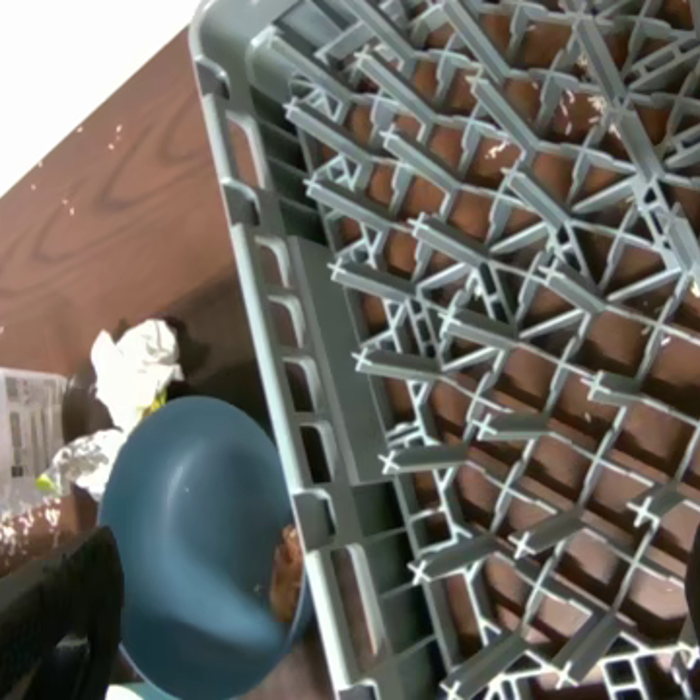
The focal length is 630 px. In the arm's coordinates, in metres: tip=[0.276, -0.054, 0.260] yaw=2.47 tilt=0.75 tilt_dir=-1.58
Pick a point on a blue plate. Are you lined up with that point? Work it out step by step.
Blue plate: pixel (193, 504)
Going straight down, the gripper lands at: (667, 481)
Offset right in the image ≈ -0.347 m
Offset up in the image ≈ -0.032 m
Image right, in the arm's axes = (cos(yaw), sin(yaw)) = (cos(2.47), sin(2.47)) = (-0.783, 0.622)
Image up, in the arm's axes = (-sin(yaw), cos(yaw)) = (-0.622, -0.783)
Move = offset right · image right + offset up · image up = -0.347 · (-0.783, 0.622) + (-0.032) · (-0.622, -0.783) = (0.292, -0.191) m
New position = tip + move = (0.276, -0.054) + (0.292, -0.191) = (0.568, -0.245) m
Distance to move = √(0.292² + (-0.191)²) = 0.349 m
Lined up (within 0.02 m)? 0.349 ≥ 0.02, so no
